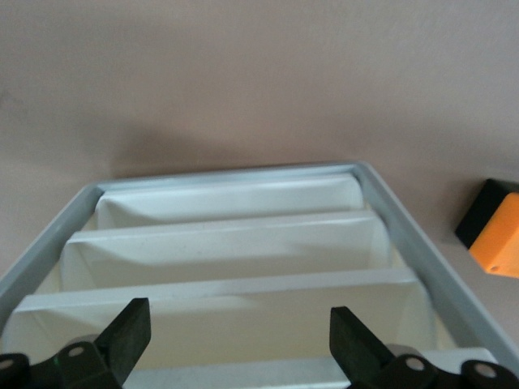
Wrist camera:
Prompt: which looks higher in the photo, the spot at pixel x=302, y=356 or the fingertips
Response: The fingertips

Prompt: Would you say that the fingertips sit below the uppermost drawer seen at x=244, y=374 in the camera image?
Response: No

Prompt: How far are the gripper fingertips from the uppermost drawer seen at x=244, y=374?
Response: Around 2.8 cm

